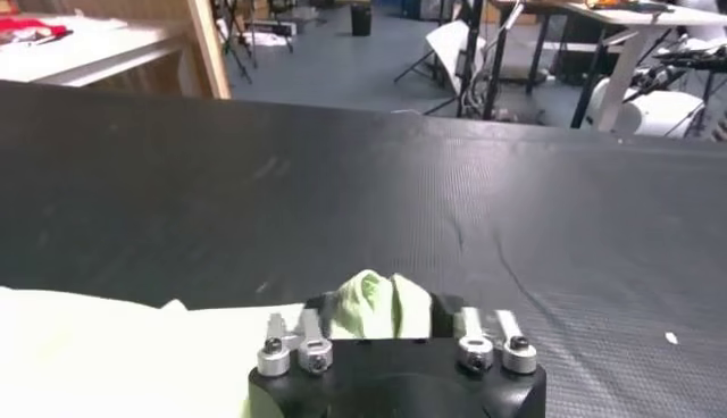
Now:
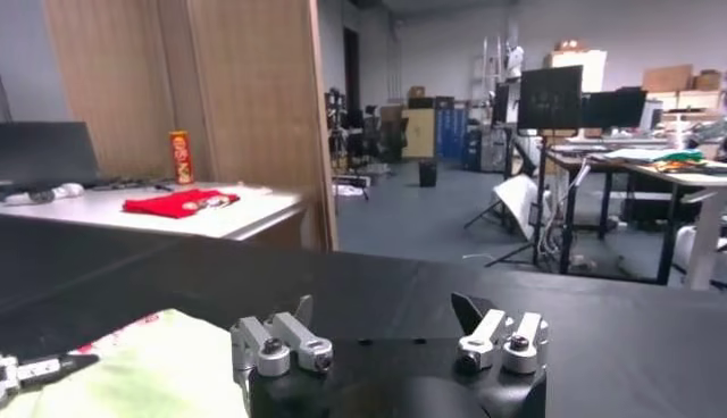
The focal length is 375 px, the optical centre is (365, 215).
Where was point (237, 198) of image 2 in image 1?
[68, 31]
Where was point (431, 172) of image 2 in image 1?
[365, 17]
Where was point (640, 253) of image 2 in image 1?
[560, 107]
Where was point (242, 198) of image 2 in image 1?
[76, 31]
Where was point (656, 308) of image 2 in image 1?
[530, 150]
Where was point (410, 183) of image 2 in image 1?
[342, 31]
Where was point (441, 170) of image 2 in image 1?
[377, 17]
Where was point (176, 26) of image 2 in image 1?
out of view
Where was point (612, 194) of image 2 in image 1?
[546, 45]
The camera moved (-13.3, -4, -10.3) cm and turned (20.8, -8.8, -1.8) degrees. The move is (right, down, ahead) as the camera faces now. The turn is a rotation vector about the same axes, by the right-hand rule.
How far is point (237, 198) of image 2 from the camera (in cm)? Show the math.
Match in image 1: (68, 31)
Lens distortion: small
With the camera's turn undone = (68, 31) rotated by (-20.8, 8.8, 1.8) degrees = (177, 183)
Disparity in x = 177 - 237 = -60 px
Pixels from centre = 177 - 365 = -188 px
Depth = (focal length · move right - pixels from centre · move ahead) / disparity = (375 · (-13.3) - (-188) · (-10.3)) / (-60) = (-4987.5 - 1936.4) / (-60) = -6923.9 / (-60) = 115.4 cm
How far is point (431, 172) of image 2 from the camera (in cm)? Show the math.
Match in image 1: (365, 17)
Lens distortion: small
With the camera's turn undone = (365, 17) rotated by (-20.8, 8.8, 1.8) degrees = (424, 169)
Disparity in x = 424 - 431 = -7 px, too small to triangulate
Depth by eye ≈ 527.3 cm
